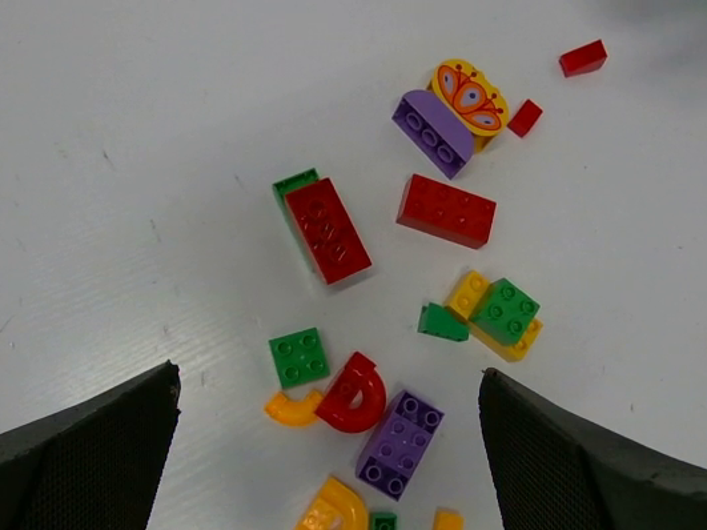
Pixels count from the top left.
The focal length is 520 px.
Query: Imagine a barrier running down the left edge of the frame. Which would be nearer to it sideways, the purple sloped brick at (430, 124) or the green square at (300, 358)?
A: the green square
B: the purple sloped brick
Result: A
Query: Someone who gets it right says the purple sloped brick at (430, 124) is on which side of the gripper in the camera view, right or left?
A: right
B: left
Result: A
